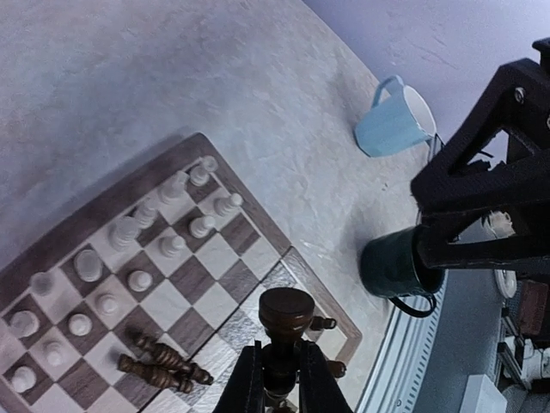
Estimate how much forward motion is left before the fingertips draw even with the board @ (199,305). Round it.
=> Around 11 cm forward.
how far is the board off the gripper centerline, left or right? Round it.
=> Just about 6 cm left.
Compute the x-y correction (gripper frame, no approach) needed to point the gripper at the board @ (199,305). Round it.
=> It's 6 cm left and 9 cm down.
